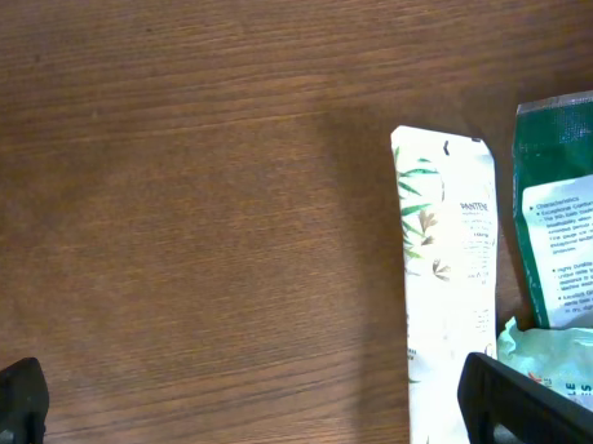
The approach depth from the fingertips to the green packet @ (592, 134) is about 15.2 centimeters.
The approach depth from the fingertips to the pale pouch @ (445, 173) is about 11.9 centimeters.
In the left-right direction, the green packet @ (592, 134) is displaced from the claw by 18.1 centimeters right.
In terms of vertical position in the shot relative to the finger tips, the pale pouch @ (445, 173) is further up.
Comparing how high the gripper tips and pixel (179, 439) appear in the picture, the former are higher.
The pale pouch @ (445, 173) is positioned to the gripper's right.
